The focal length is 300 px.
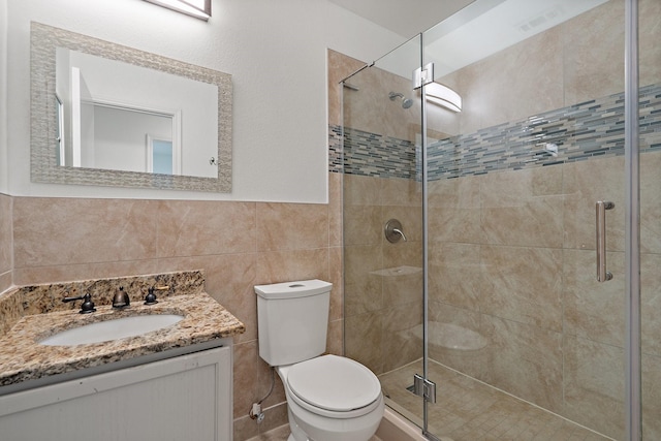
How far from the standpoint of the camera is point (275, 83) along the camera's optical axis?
5.66 ft

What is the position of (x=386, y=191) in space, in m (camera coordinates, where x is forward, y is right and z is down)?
(1.87, 0.35, -0.18)

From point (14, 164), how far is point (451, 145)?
6.48 feet

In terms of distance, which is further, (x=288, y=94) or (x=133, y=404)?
(x=288, y=94)

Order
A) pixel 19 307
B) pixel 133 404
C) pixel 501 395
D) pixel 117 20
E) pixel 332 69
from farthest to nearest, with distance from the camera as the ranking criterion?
pixel 332 69 > pixel 501 395 > pixel 117 20 > pixel 19 307 > pixel 133 404

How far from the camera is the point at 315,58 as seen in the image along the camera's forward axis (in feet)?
6.20

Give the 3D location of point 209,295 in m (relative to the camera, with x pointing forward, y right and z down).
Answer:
(1.44, -0.58, 0.36)

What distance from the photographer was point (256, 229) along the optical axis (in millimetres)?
1642

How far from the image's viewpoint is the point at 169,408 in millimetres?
894

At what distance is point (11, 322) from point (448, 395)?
1855 mm

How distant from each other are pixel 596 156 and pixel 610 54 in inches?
16.0

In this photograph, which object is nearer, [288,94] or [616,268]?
[616,268]

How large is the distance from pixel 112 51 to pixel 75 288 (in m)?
0.99

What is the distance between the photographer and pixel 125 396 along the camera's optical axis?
835 mm

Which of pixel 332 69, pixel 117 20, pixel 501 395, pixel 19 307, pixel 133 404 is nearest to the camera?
pixel 133 404

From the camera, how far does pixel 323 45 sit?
193 centimetres

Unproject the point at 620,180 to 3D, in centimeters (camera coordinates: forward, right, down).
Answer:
(117, 112, -16)

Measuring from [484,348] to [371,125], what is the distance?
4.86 feet

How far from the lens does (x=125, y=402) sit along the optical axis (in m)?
0.84

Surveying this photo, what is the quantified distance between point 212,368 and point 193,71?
132 centimetres

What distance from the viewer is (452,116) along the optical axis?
5.56 ft

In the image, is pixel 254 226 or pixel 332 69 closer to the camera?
pixel 254 226

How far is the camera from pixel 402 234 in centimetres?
177
